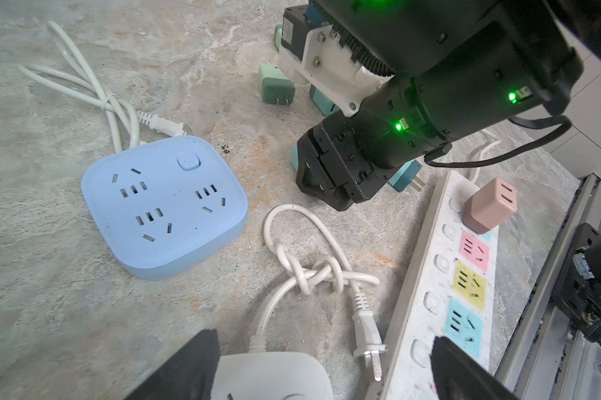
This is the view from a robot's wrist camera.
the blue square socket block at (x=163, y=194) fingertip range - 16.5 centimeters
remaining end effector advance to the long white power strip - 9.9 centimeters
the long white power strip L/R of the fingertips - right
